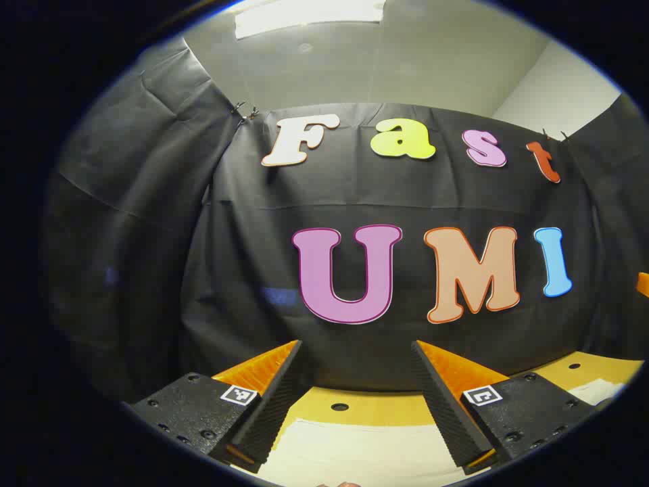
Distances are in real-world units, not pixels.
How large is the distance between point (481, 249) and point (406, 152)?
1.396 feet

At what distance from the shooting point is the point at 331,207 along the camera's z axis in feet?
2.041

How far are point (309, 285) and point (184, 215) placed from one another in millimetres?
550

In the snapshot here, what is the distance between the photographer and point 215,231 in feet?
2.238

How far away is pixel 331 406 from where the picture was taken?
509mm

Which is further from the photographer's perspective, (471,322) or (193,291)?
(193,291)

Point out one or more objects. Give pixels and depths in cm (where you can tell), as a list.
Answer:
- table (370, 408): 45.5 cm
- trousers (362, 450)

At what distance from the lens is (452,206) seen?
0.566 meters

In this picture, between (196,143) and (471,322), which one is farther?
(196,143)

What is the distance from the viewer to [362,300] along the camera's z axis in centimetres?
56.6

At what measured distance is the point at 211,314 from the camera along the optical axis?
644mm

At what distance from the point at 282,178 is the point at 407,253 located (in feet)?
1.551

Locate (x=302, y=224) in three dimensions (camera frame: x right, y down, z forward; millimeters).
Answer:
(-65, -62, 631)

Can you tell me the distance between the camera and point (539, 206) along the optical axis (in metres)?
0.471

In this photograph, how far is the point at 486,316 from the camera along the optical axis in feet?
1.540

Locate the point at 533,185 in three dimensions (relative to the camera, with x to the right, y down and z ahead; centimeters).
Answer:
(76.0, -26.0, 49.1)

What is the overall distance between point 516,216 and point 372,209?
49.9cm
